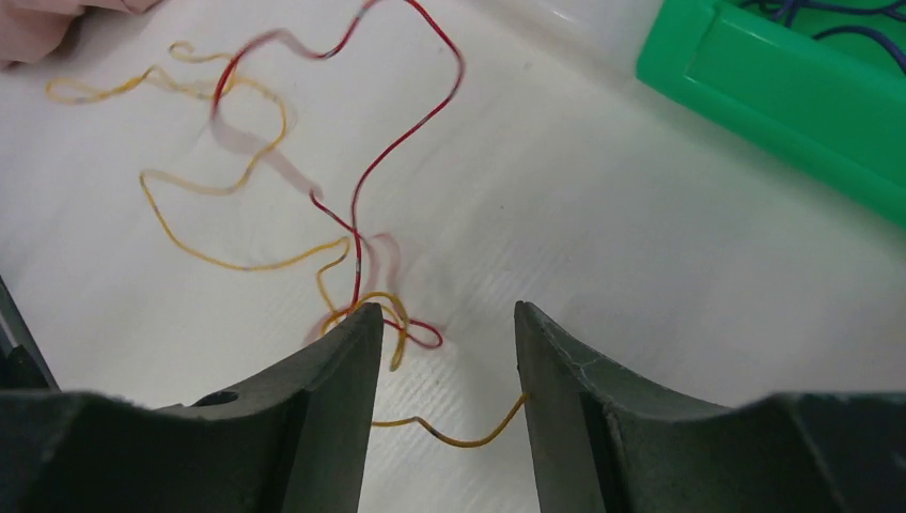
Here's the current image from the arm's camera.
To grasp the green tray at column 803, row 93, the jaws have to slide right.
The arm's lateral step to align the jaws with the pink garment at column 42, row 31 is 0.250 m left.
